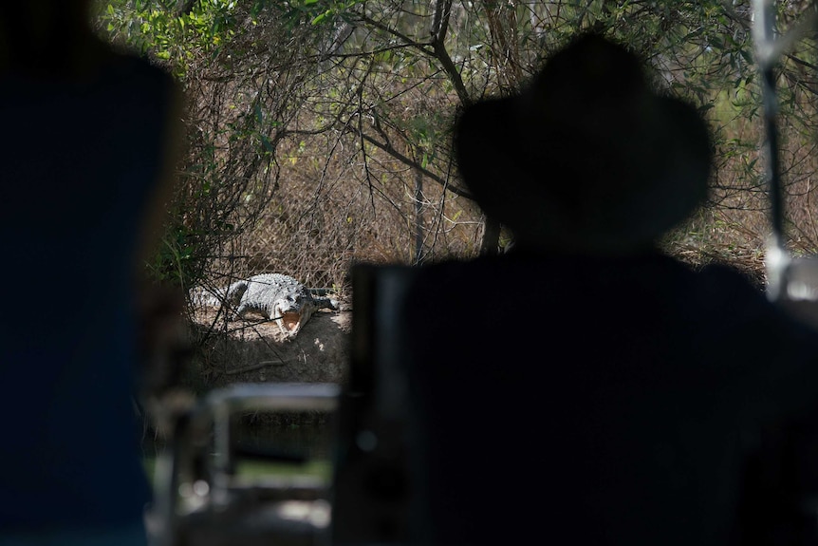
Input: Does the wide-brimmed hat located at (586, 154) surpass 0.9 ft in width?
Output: yes
